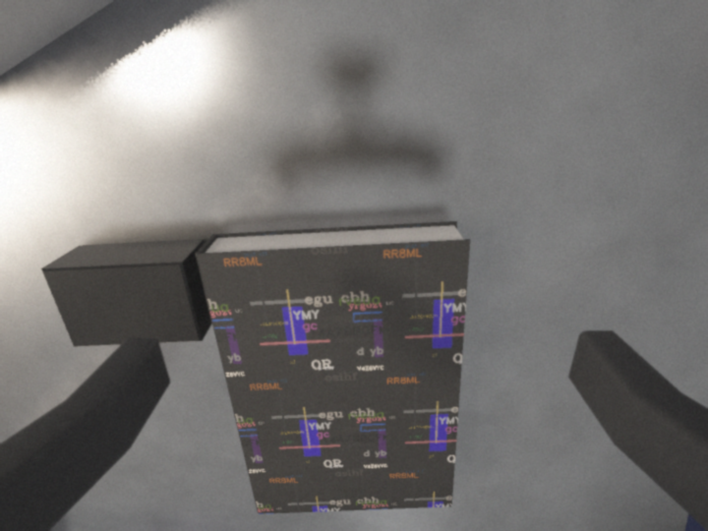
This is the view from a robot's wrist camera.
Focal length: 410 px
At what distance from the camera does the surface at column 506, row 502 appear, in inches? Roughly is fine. 12 in
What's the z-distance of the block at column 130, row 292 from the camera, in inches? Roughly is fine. 7 in
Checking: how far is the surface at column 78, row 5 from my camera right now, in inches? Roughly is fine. 6 in
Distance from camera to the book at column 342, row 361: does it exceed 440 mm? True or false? False
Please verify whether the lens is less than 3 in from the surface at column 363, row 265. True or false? False
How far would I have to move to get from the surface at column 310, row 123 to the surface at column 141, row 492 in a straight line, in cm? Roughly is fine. 28 cm
